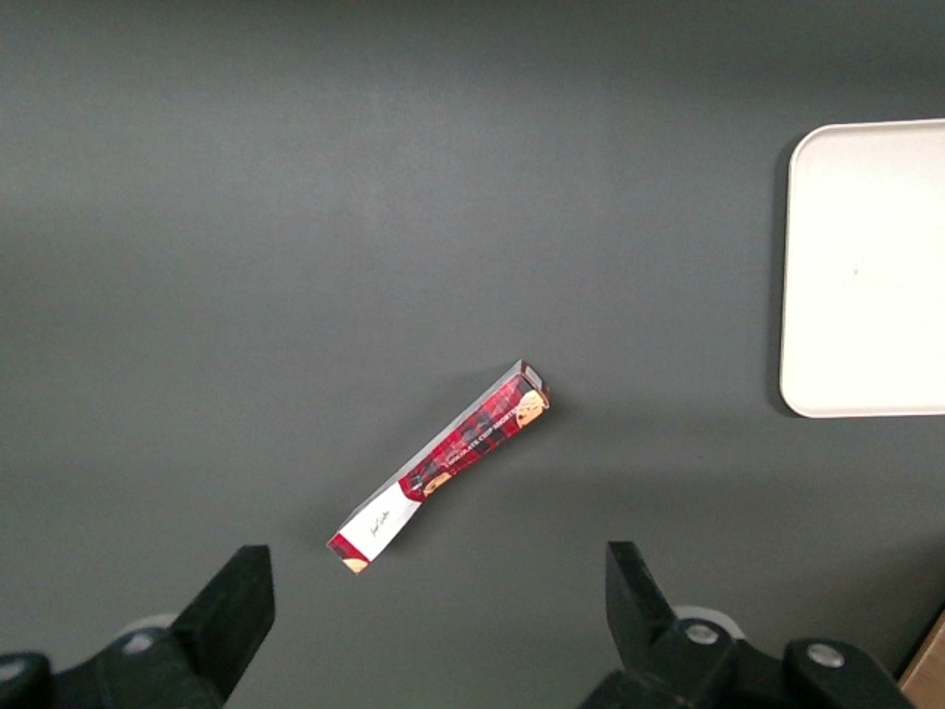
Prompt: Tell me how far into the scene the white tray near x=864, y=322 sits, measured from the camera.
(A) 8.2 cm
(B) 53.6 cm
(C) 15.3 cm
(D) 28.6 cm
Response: (B)

